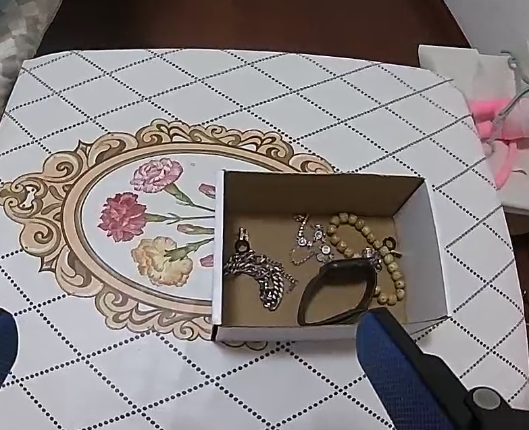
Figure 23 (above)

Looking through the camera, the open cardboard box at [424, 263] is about 0.334 m away.
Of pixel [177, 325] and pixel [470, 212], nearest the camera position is pixel [177, 325].
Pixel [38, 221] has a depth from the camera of 0.347 m.
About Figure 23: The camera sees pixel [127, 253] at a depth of 0.349 m.
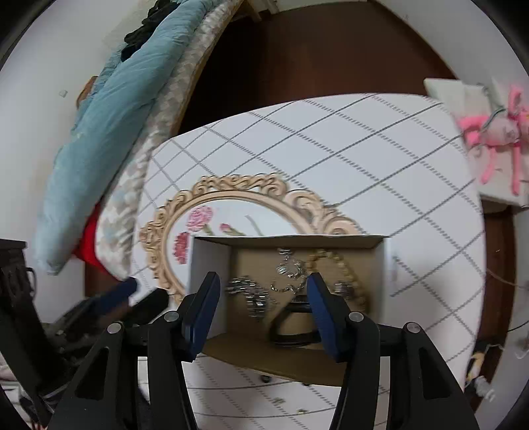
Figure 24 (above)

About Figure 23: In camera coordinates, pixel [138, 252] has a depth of 0.350 m.
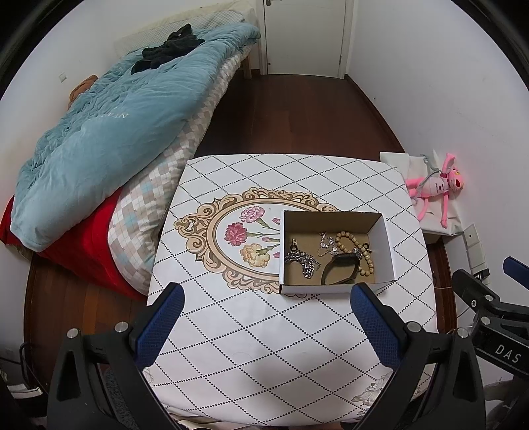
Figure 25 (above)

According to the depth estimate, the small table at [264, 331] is 0.296 m from the camera.
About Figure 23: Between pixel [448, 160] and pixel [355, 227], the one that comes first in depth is pixel [355, 227].
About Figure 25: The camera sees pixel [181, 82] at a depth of 0.499 m.
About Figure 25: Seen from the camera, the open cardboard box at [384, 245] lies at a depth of 0.298 m.
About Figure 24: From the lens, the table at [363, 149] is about 0.212 m away.
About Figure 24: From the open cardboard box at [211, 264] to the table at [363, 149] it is 0.225 m.
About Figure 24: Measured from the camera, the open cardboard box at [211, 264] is 0.221 m away.
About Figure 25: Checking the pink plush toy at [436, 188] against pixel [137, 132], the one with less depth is pixel [137, 132].
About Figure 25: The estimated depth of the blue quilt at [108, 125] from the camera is 0.336 m.
